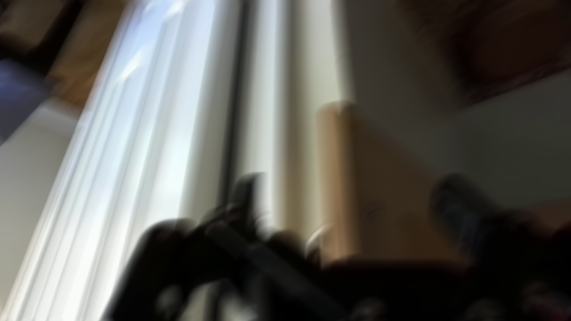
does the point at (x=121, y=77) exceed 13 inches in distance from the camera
Yes.
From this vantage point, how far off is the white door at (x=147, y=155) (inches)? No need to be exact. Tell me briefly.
Depth: 16 inches.
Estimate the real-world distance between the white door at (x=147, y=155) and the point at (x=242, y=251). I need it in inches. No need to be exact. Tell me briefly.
Around 14 inches.
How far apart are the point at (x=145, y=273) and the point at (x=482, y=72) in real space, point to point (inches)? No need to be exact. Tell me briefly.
Best guess: 34 inches.
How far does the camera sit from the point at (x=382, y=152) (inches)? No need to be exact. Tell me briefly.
Roughly 9 inches.
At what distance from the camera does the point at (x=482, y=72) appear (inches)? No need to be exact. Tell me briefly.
It's about 30 inches away.
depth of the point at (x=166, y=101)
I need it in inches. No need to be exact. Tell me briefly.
Roughly 17 inches from the viewpoint.
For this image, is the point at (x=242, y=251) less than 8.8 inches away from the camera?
Yes.
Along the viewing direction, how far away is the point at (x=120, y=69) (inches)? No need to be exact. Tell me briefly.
Looks like 32 inches.
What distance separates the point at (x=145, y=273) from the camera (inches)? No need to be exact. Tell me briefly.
The point at (x=145, y=273) sits about 3 inches away.
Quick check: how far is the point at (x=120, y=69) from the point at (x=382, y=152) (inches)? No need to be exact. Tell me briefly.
~32 inches
